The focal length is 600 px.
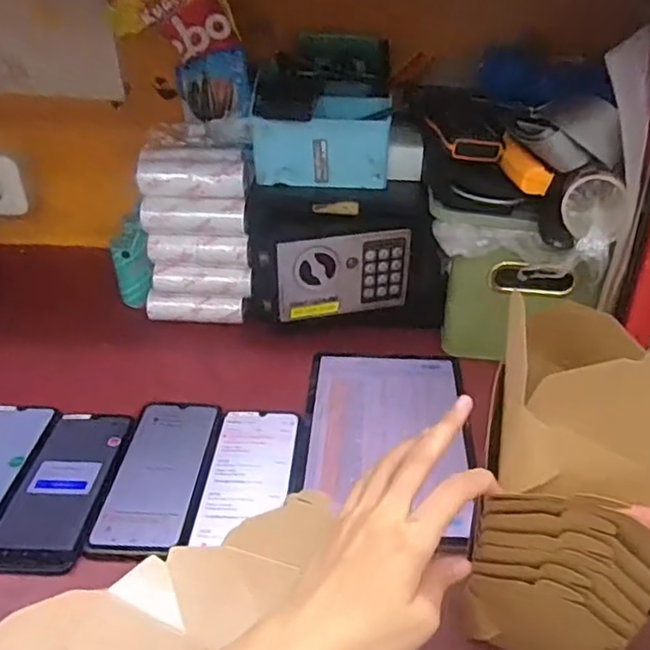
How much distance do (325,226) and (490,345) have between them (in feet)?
0.76

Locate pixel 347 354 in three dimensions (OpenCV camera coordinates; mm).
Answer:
(27, 34, 697)

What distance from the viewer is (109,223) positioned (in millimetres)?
859

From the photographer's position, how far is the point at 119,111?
2.617ft

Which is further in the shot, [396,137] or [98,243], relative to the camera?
[98,243]

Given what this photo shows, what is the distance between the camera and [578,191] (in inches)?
20.72

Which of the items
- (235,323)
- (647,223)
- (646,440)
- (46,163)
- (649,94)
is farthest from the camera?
(46,163)

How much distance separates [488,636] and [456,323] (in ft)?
1.17

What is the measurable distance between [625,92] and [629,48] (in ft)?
0.10

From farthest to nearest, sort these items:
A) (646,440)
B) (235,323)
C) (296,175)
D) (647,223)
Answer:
(235,323) > (296,175) > (647,223) > (646,440)

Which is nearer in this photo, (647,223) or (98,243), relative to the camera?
(647,223)

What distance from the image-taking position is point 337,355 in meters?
0.69

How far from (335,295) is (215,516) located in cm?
28.0

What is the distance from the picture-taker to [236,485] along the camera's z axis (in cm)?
53.3

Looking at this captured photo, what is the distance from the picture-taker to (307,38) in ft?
2.29

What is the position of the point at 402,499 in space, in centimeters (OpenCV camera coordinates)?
(4.2, 9.2, 31.7)

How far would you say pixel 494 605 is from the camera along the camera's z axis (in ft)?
1.29

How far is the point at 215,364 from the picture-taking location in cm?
70.3

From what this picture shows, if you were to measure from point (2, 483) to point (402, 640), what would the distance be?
1.294ft

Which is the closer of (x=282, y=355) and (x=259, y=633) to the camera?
(x=259, y=633)

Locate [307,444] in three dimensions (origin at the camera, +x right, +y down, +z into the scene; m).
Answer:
(-0.016, 0.113, 0.572)

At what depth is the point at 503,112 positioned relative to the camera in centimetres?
63.6

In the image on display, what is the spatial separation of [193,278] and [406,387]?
27.6 centimetres
